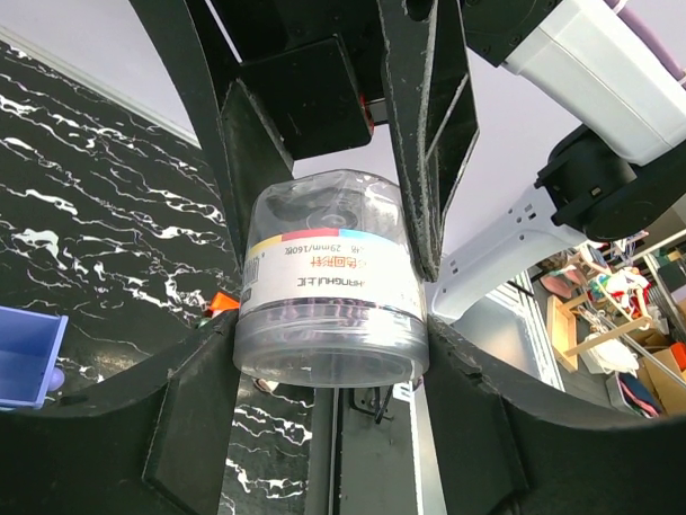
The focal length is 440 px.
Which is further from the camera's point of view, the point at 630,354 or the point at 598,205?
the point at 630,354

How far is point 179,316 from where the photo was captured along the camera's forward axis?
1.637 ft

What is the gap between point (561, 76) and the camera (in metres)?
0.282

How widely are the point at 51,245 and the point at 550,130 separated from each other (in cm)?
72.4

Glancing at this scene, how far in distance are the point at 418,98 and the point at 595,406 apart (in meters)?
0.092

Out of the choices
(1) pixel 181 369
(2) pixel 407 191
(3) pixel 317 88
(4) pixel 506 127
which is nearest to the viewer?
(1) pixel 181 369

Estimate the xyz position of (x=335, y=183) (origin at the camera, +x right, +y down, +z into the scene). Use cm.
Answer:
(-0.2, -2.2, 13.1)

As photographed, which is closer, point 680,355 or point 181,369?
point 181,369

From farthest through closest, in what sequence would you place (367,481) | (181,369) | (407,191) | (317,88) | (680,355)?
(680,355) → (367,481) → (317,88) → (407,191) → (181,369)

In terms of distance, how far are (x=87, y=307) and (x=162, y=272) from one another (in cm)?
9.4

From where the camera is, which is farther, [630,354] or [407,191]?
[630,354]

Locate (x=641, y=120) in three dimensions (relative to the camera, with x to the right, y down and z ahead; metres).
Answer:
(0.215, -0.099, 0.316)

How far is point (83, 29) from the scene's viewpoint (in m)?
0.622

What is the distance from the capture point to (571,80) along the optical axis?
286 millimetres

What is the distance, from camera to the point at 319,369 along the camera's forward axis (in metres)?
0.127

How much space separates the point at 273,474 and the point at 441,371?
41.1 cm

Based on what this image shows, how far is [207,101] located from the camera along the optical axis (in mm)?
148

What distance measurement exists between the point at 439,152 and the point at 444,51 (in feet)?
0.118

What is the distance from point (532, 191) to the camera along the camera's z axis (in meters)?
0.440

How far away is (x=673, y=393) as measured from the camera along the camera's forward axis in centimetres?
320.8

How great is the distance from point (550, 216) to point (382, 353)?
0.361 meters

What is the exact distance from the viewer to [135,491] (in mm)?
67

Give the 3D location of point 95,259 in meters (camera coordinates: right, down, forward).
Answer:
(-0.270, 0.002, 0.474)
